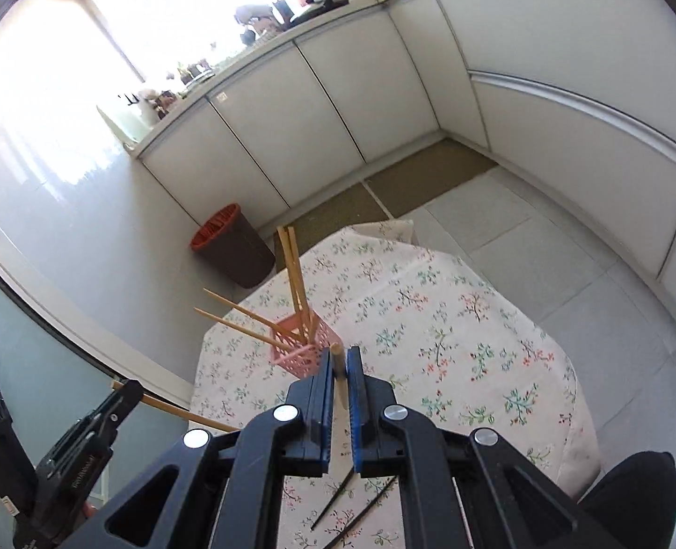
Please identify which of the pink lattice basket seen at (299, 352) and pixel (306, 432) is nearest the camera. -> pixel (306, 432)
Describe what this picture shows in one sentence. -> Black gripper jaws hold a wooden stick above a table with a floral cloth, where a pink basket holds more sticks, in a room with pale cabinets and a grey tiled floor.
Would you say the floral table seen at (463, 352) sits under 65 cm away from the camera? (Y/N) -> Y
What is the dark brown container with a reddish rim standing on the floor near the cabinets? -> A trash bin
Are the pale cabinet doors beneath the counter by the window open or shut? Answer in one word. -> Shut
